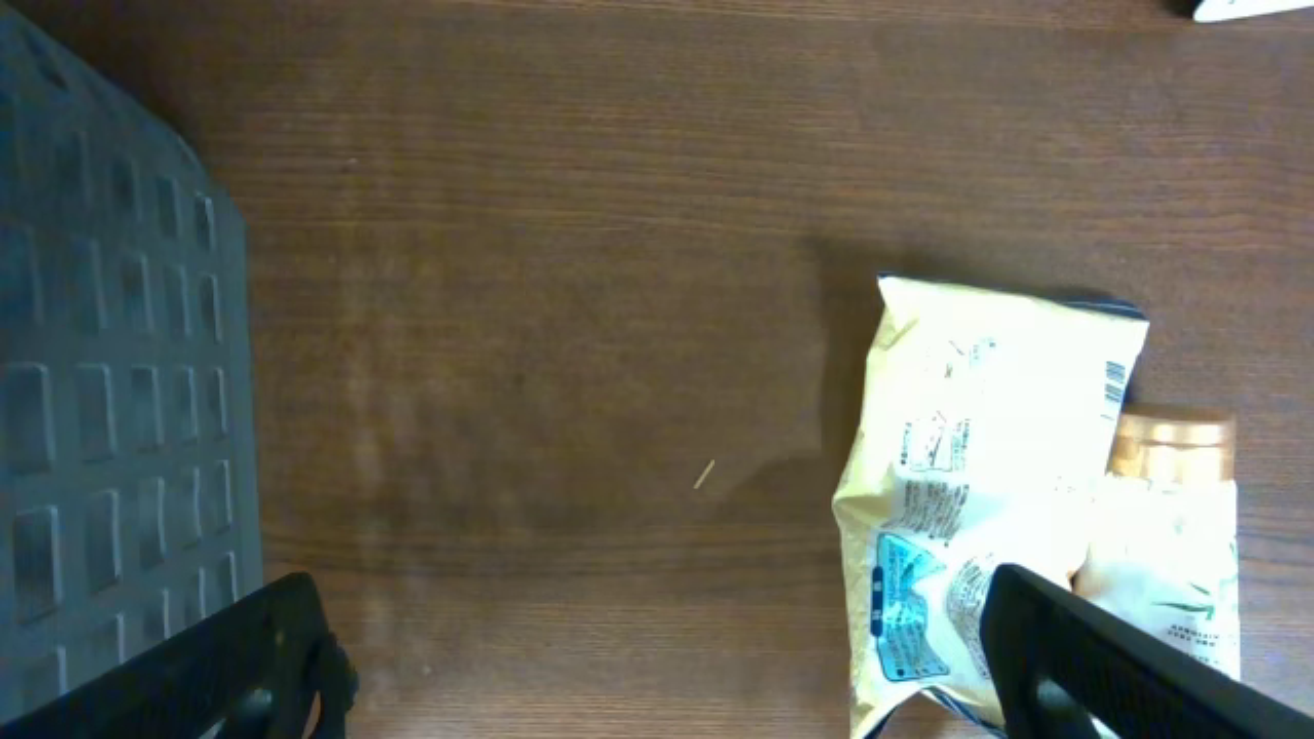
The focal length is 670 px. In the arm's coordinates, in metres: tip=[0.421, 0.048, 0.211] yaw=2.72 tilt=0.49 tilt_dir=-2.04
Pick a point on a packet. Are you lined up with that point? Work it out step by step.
Packet: pixel (996, 366)
Going straight down, the gripper lands at: (646, 456)
Offset right in the picture ≈ 0.153 m
Offset up in the picture ≈ 0.043 m
Picture right, in the arm's axes = (cos(yaw), sin(yaw)) = (cos(2.72), sin(2.72)) = (-0.912, 0.409)
Picture up, in the arm's axes = (-sin(yaw), cos(yaw)) = (-0.409, -0.912)
Move = offset right * picture right + offset up * picture up = 0.153 * (-0.912, 0.409) + 0.043 * (-0.409, -0.912) = (-0.157, 0.023) m
Target = tip + move = (0.421, 0.048) + (-0.157, 0.023) = (0.264, 0.071) m
Distance to move = sqrt((-0.157)^2 + 0.023^2) = 0.159 m
Lined up (within 0.02 m)? 0.159 >= 0.02, so no
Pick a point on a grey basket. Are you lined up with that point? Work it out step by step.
Grey basket: pixel (130, 516)
Going straight down, the gripper lands at: (646, 456)
Offset right in the picture ≈ -0.170 m
Offset up in the picture ≈ -0.012 m
Picture right, in the arm's axes = (cos(yaw), sin(yaw)) = (cos(2.72), sin(2.72)) = (-0.912, 0.409)
Picture up, in the arm's axes = (-sin(yaw), cos(yaw)) = (-0.409, -0.912)
Move = offset right * picture right + offset up * picture up = -0.170 * (-0.912, 0.409) + (-0.012) * (-0.409, -0.912) = (0.160, -0.059) m
Target = tip + move = (0.421, 0.048) + (0.160, -0.059) = (0.581, -0.011) m
Distance to move = sqrt(0.160^2 + (-0.059)^2) = 0.171 m
Lined up (within 0.02 m)? 0.171 >= 0.02, so no
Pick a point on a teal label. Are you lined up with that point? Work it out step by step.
Teal label: pixel (906, 563)
Going straight down, the gripper lands at: (646, 456)
Offset right in the picture ≈ 0.109 m
Offset up in the picture ≈ -0.041 m
Picture right, in the arm's axes = (cos(yaw), sin(yaw)) = (cos(2.72), sin(2.72)) = (-0.912, 0.409)
Picture up, in the arm's axes = (-sin(yaw), cos(yaw)) = (-0.409, -0.912)
Move = offset right * picture right + offset up * picture up = 0.109 * (-0.912, 0.409) + (-0.041) * (-0.409, -0.912) = (-0.083, 0.082) m
Target = tip + move = (0.421, 0.048) + (-0.083, 0.082) = (0.338, 0.130) m
Distance to move = sqrt((-0.083)^2 + 0.082^2) = 0.117 m
Lined up (within 0.02 m)? 0.117 >= 0.02, so no
